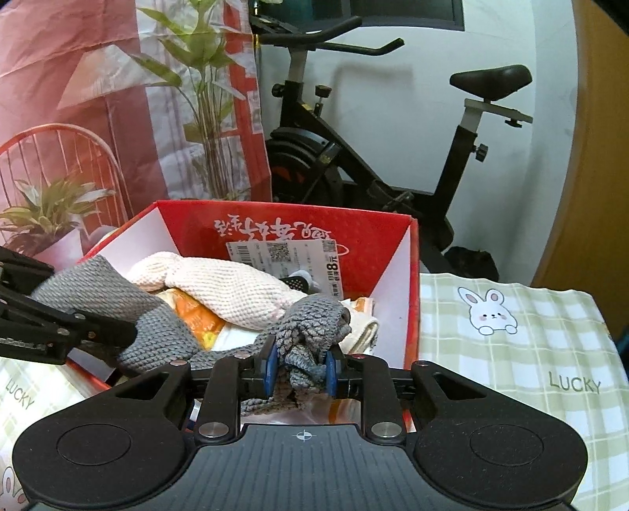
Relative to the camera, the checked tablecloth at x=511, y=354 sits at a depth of 26.0 centimeters.
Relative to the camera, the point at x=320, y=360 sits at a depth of 11.8 centimeters.
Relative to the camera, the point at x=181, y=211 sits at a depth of 33.1 centimeters.
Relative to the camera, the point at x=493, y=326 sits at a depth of 29.7 centimeters.
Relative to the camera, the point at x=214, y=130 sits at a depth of 75.1 centimeters.
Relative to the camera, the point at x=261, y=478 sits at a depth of 4.3 centimeters.
